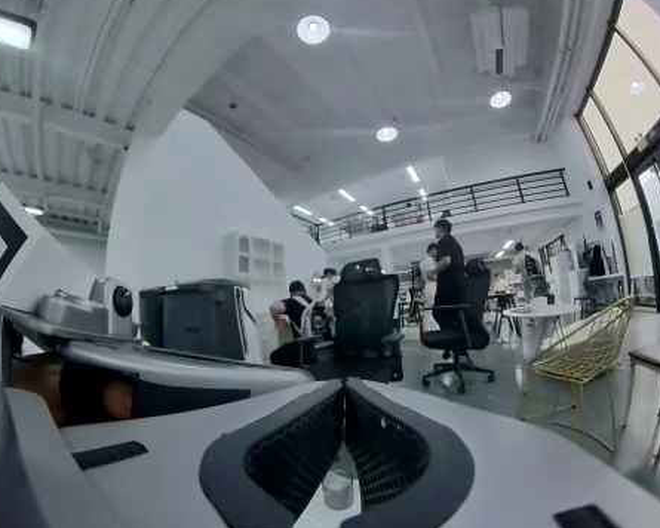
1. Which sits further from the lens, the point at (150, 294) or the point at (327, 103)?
In this photo, of the point at (327, 103) and the point at (150, 294), the more distant one is the point at (327, 103).
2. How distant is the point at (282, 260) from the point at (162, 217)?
The estimated distance from the point at (282, 260) to the point at (162, 217) is 1.80 meters.
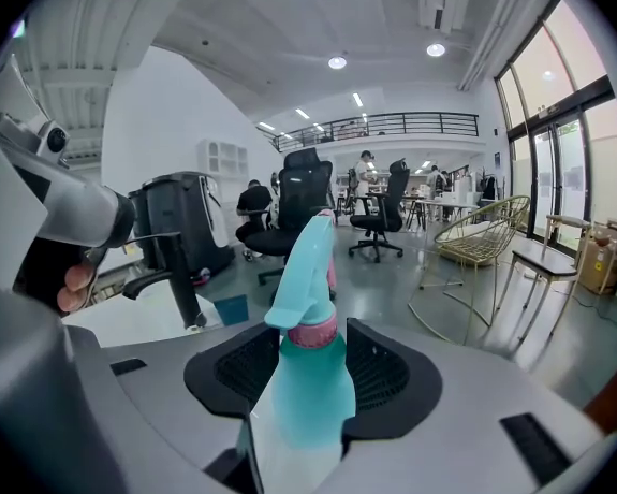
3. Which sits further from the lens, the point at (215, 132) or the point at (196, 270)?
In this photo, of the point at (196, 270) and the point at (215, 132), the more distant one is the point at (215, 132).
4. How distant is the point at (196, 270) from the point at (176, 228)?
The estimated distance from the point at (196, 270) to the point at (176, 228) is 0.39 meters.
